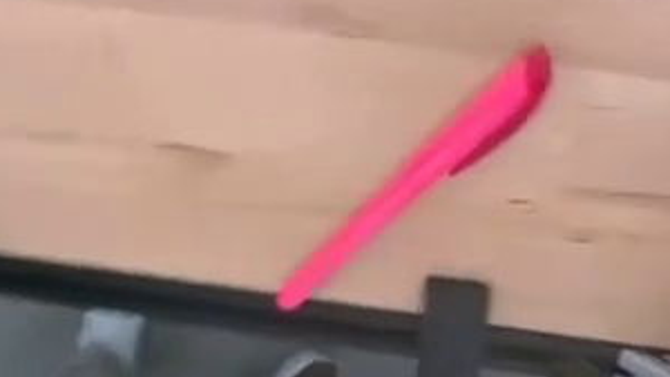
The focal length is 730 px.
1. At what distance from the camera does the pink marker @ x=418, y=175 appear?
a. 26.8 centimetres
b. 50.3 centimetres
a
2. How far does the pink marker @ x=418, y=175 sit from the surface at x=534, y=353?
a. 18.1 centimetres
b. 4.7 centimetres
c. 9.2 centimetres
c
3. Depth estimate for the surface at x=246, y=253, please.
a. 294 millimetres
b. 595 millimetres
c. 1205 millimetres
a
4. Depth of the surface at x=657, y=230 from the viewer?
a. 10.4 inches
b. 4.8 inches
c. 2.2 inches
a
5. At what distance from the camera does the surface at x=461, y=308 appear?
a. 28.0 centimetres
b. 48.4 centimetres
a
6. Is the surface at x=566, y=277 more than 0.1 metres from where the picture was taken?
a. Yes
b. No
a
